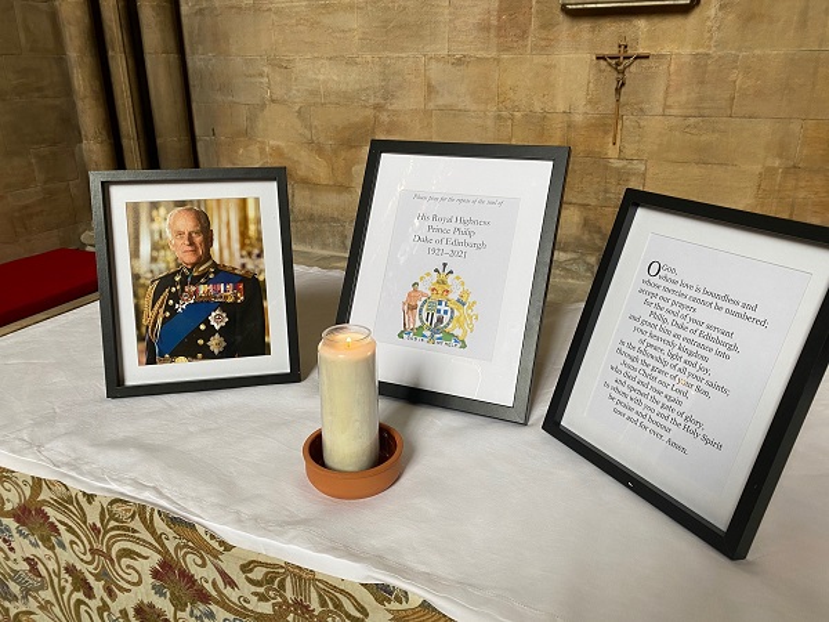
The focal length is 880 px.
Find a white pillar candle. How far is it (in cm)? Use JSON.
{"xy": [348, 398], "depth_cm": 114.7}
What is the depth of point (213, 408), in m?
1.396
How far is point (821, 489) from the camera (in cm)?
117.7
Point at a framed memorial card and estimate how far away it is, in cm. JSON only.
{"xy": [456, 268], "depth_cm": 137.7}
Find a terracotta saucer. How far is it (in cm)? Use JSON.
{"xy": [355, 478], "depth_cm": 115.3}
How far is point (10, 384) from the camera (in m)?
1.499
